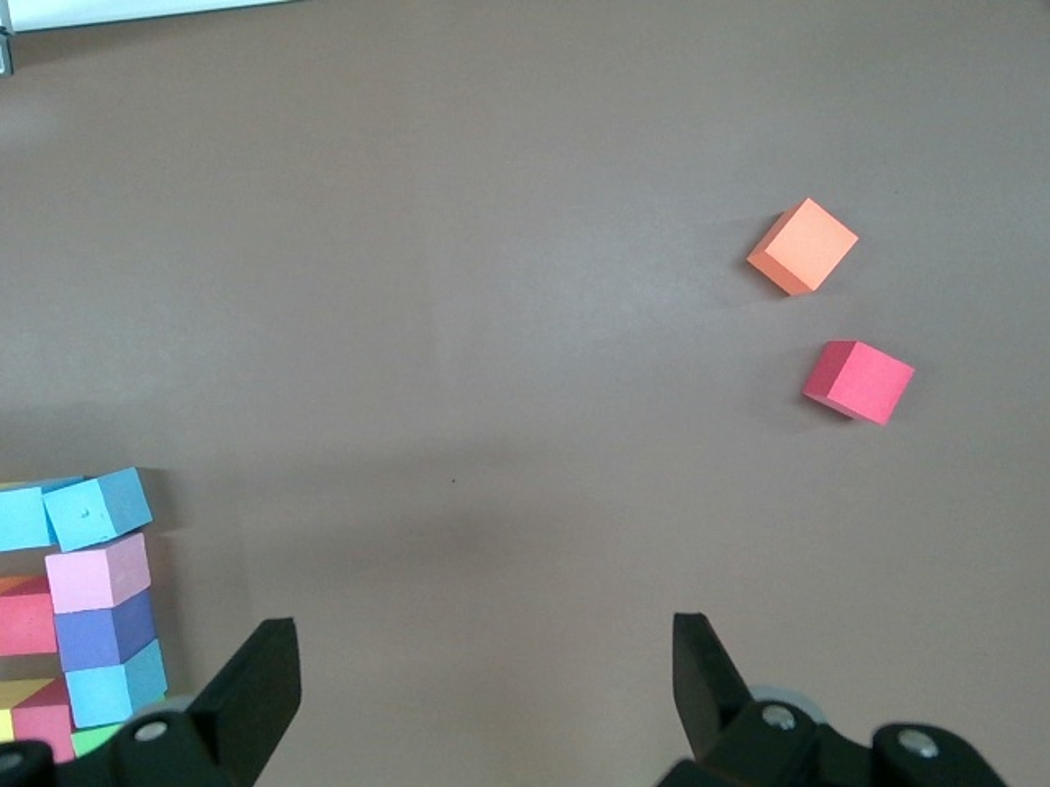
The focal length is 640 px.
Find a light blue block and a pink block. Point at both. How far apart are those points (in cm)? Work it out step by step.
Light blue block: pixel (92, 512), depth: about 61.5 cm
Pink block: pixel (858, 381), depth: about 59.1 cm
Gap in the image plane: about 74.7 cm
Depth gap = 61.5 - 59.1 = 2.4 cm
Total distance = sqrt(gap in the image plane^2 + depth gap^2) = sqrt(74.7^2 + 2.4^2) = 74.7 cm
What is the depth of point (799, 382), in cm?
65.0
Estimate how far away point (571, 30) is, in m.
0.630
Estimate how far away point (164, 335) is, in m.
0.667
